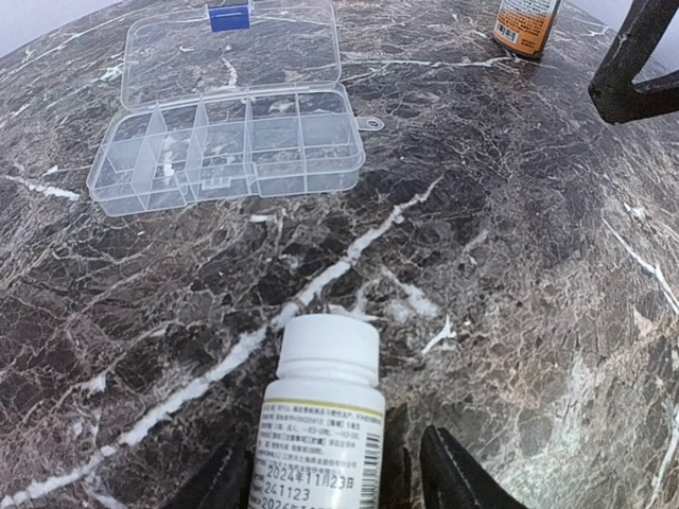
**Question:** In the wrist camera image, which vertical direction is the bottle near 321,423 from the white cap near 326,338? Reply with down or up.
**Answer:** down

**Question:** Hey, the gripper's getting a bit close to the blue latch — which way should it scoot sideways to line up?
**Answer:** left

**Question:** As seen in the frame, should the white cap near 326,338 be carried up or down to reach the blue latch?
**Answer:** up

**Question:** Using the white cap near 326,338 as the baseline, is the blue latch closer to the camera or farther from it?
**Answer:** farther

